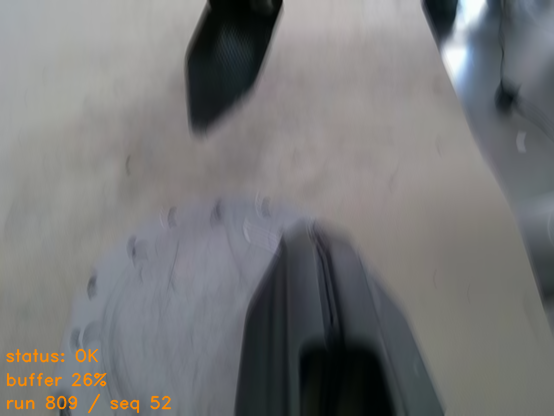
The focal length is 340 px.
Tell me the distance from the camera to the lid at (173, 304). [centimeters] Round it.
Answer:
I'd estimate 10 cm.
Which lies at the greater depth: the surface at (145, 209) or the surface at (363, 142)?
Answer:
I think the surface at (363, 142).
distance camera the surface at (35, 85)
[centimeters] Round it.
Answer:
Depth: 20 cm.
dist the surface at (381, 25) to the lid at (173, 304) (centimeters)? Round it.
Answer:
Estimated: 25 cm.
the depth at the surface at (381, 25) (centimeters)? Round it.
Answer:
26 cm, roughly.
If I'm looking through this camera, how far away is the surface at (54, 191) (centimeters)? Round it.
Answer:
15 cm from the camera.
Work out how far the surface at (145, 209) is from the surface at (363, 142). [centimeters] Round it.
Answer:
Straight line: 11 cm.
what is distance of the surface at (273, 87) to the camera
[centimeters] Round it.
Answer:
The depth is 20 cm.
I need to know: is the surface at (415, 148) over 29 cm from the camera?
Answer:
no
